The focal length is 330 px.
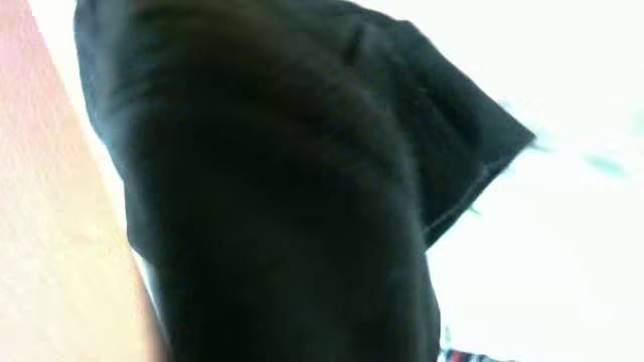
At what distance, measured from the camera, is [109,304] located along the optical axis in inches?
16.78

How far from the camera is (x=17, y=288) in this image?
33.4 centimetres
